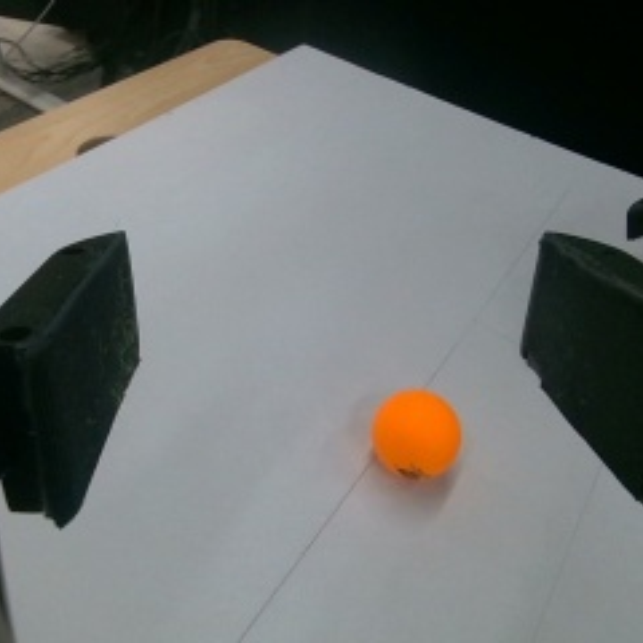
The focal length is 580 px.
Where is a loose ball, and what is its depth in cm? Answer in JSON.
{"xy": [416, 432], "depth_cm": 24.9}
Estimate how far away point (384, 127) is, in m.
0.50
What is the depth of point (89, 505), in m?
0.25
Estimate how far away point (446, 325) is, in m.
0.34
